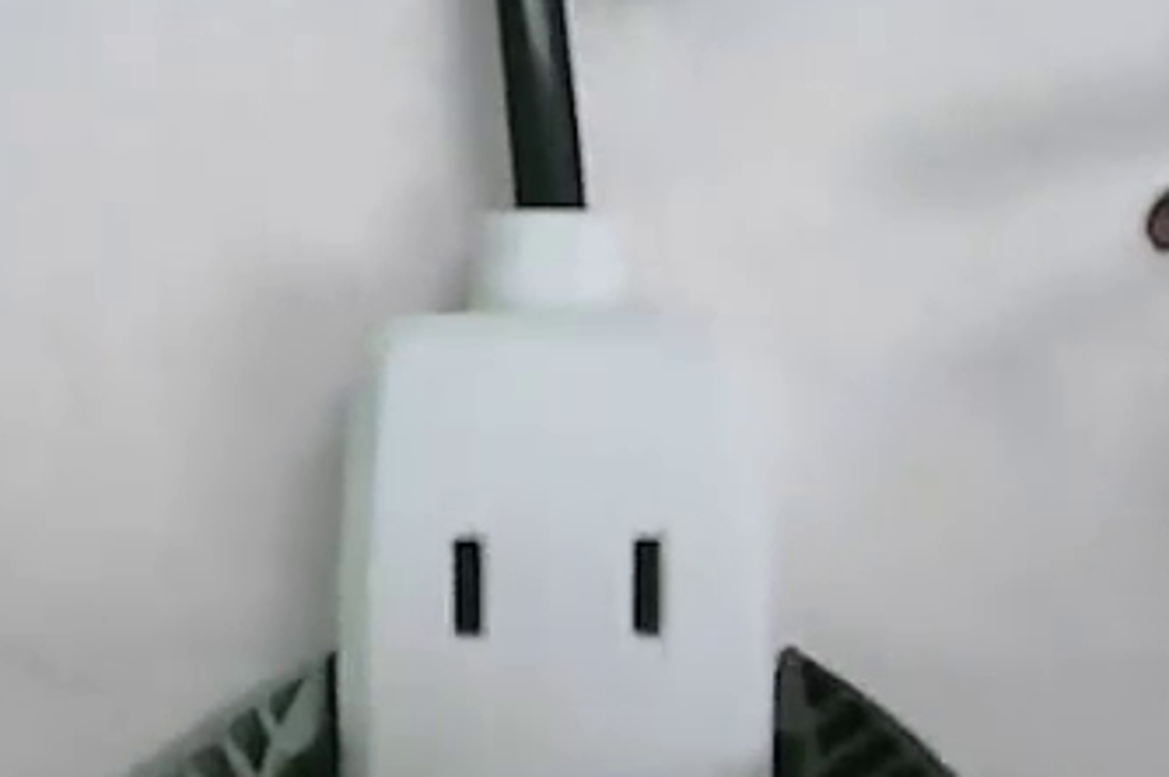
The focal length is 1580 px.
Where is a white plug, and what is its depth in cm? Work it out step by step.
Pixel: (558, 551)
Opposite edges: (341, 610), (768, 610)
Size in the image = 768 - 341 = 427 px
Physical size ~ 2.9 cm
Distance = focal length * physical size / size in the image = 1580 * 2.9 / 427 = 10.7 cm
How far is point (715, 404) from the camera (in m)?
0.11
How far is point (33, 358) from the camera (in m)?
0.12
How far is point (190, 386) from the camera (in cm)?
12.3
